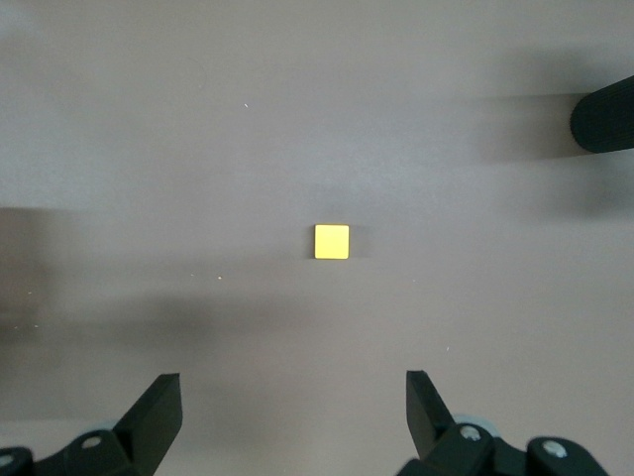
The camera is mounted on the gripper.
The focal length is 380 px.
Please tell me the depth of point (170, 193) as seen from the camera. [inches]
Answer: roughly 23.9 inches
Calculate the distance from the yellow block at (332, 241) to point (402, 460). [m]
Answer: roughly 0.402 metres
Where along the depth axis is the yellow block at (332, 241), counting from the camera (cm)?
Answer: roughly 56.5 centimetres
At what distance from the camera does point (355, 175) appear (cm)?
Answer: roughly 60.6 centimetres
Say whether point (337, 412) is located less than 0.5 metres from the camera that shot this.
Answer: no
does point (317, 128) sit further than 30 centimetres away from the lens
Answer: yes
